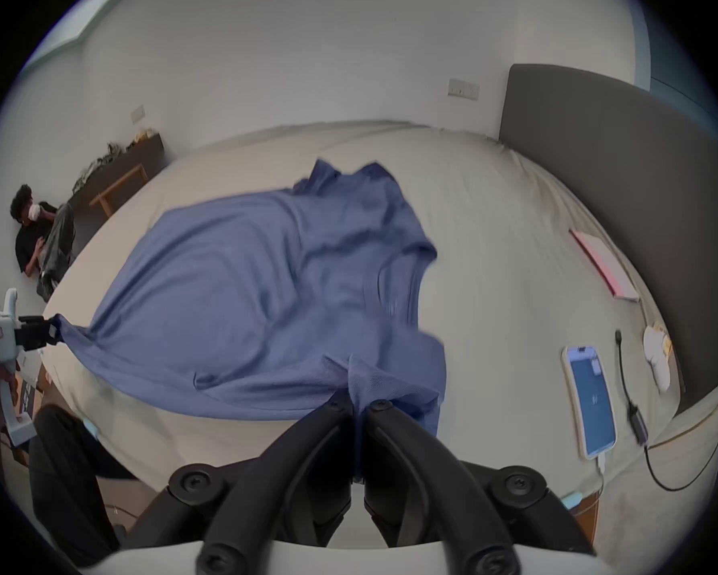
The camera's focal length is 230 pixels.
the camera and the spot at pixel (347, 343) less than 50 cm apart? (Y/N)

Y

Where along the depth axis is the spot at pixel (539, 401), counting from the camera (centimeters)? Number only.

18.1

Tell me which of the spot at pixel (196, 153) and the spot at pixel (514, 307) sits nearer to the lens.

spot at pixel (514, 307)

From the spot at pixel (347, 343), how far is the spot at pixel (514, 307) (centimeters)? Number only.

22.9

For this image, determine the depth of the spot at pixel (401, 249). In centimeters, please. Number only.

32.8

